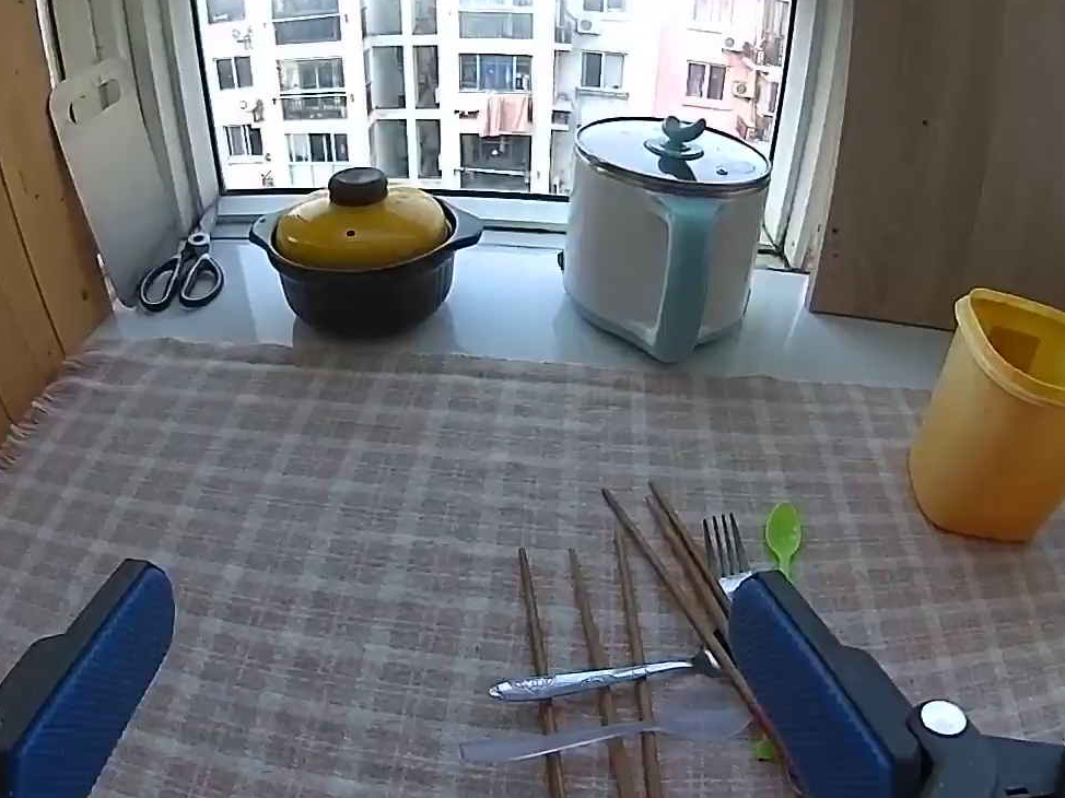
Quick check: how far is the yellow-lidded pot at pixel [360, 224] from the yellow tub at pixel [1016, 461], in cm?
51.0 centimeters
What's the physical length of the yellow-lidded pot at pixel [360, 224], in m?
0.142 meters
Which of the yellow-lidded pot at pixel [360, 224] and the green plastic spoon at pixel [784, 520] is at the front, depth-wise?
the green plastic spoon
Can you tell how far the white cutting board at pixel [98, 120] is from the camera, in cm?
54.9 centimeters
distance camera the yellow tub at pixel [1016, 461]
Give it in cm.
31.1 centimeters
